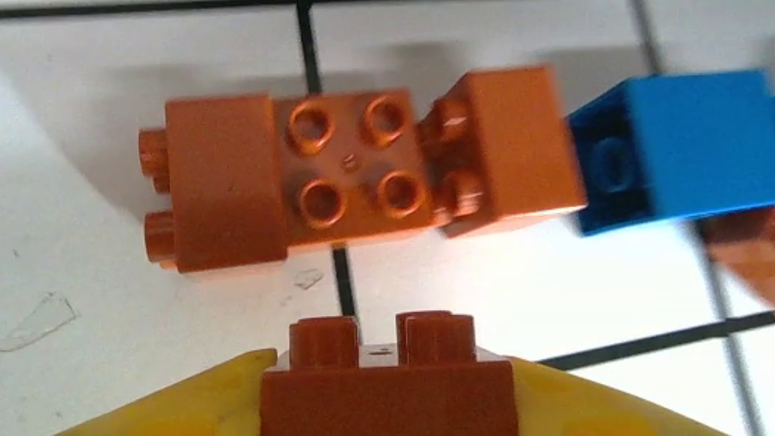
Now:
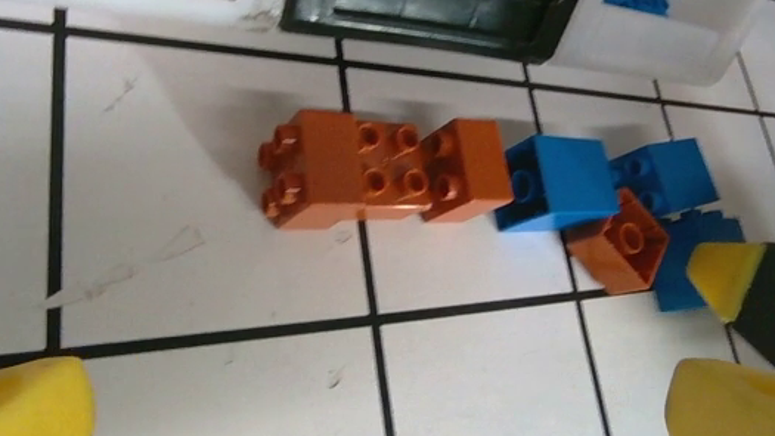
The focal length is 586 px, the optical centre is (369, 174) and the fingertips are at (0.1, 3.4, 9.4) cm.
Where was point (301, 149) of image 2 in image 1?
[168, 169]
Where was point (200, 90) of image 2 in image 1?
[63, 80]
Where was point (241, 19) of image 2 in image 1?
out of view
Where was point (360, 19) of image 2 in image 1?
out of view
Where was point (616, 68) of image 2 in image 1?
out of view
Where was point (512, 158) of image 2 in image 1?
[585, 126]
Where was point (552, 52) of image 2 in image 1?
out of view
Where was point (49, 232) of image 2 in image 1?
out of view
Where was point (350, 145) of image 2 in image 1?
[258, 151]
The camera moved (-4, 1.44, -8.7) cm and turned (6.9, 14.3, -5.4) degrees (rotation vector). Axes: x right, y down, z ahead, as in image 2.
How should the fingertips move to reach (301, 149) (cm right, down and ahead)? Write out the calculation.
Same point in image 1: (168, 169)
Lens distortion: small
Corrected for the turn = (168, 169) rotated by (-6.9, -14.3, 5.4) degrees = (-18, 215)
Disparity in x = -18 - 301 = -319 px
Pixels from centre = -18 - 369 = -387 px
Depth = (focal length * move right - pixels from centre * move ahead) / disparity = (586 * (-4) - (-387) * (-8.7)) / (-319) = (-2344 - 3366.9) / (-319) = -5710.9 / (-319) = 17.9 cm
Right of the camera = (x - centre x) * depth / focal length = (301 - 369) * 17.9 / 586 = -2.1 cm
Down from the camera = (y - centre y) * depth / focal length = (149 - 174) * 17.9 / 586 = -0.8 cm
Offset = (right, down, depth) - fingertips = (-2.1, -0.8, 17.9) - (0.1, 3.4, 9.4) = (-2.2, -4.2, 8.5) cm
If I closed now, would that point be between the fingertips? no
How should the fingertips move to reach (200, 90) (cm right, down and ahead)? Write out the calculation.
Same point in image 1: (63, 80)
Lens distortion: small
Corrected for the turn = (63, 80) rotated by (-6.9, -14.3, 5.4) degrees = (-139, 100)
Disparity in x = -139 - 200 = -339 px
Pixels from centre = -139 - 369 = -508 px
Depth = (focal length * move right - pixels from centre * move ahead) / disparity = (586 * (-4) - (-508) * (-8.7)) / (-339) = (-2344 - 4419.6) / (-339) = -6763.6 / (-339) = 20.0 cm
Right of the camera = (x - centre x) * depth / focal length = (200 - 369) * 20.0 / 586 = -5.8 cm
Down from the camera = (y - centre y) * depth / focal length = (90 - 174) * 20.0 / 586 = -2.9 cm
Offset = (right, down, depth) - fingertips = (-5.8, -2.9, 20.0) - (0.1, 3.4, 9.4) = (-5.9, -6.3, 10.6) cm
If I closed now, would that point be between the fingertips? no
